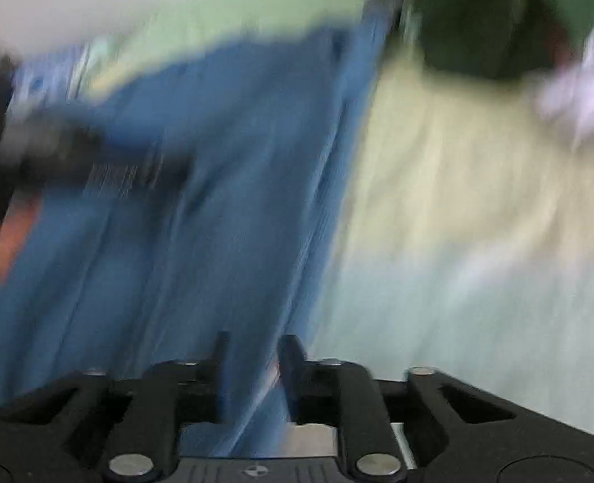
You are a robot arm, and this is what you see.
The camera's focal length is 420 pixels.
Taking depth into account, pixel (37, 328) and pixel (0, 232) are 107mm apart.
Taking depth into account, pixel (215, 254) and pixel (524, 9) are 327mm apart.
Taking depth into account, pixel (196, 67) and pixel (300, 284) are 333mm apart.
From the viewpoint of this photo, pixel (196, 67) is 451mm away.
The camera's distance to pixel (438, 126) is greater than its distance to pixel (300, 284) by 80mm.
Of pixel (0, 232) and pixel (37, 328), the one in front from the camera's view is pixel (0, 232).
